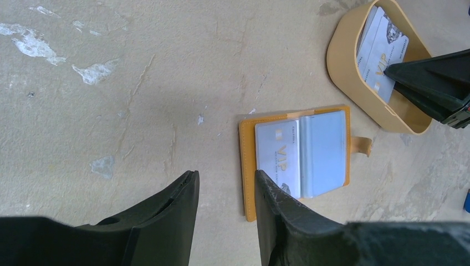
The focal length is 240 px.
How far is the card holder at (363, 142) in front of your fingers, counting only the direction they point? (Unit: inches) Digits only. 4.4
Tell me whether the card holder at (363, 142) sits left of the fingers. No
